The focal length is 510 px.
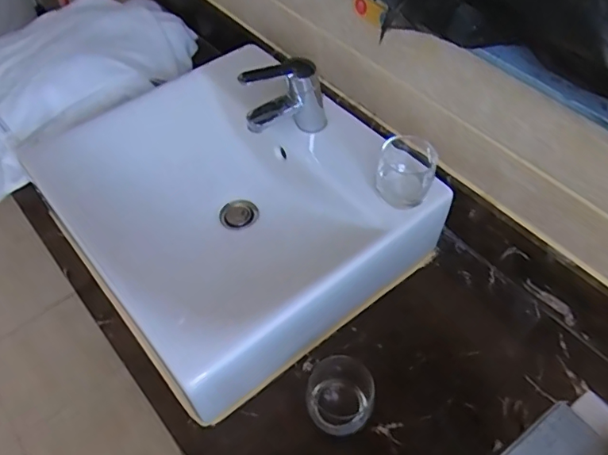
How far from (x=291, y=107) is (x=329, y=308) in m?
0.288

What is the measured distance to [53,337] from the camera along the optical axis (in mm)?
1404

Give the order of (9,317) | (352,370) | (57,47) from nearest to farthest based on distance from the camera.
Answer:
(352,370) → (57,47) → (9,317)

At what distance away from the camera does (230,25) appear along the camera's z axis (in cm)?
112.3

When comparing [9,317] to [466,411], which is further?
[9,317]

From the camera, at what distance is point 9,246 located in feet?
4.941

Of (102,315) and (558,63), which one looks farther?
(102,315)

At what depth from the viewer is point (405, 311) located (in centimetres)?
72.9

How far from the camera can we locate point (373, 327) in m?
0.709

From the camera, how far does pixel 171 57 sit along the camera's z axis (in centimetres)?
95.5

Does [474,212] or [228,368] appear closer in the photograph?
[228,368]

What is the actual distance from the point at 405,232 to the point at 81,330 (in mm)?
1097

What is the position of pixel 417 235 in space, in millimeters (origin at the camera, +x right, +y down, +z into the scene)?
(156, 11, 694)

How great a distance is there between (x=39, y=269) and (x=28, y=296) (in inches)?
3.32

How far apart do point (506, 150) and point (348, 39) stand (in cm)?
30.1

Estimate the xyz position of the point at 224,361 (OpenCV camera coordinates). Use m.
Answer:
(-0.087, 0.146, 0.552)

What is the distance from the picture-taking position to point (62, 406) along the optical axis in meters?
1.286

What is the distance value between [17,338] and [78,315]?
0.166 metres

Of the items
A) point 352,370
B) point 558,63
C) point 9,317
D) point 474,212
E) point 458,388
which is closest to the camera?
point 558,63

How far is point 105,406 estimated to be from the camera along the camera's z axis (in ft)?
4.193

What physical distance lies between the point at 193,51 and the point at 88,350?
2.776 feet

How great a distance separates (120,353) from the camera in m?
0.677

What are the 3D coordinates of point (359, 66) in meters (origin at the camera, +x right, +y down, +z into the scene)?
(0.087, -0.255, 0.802)
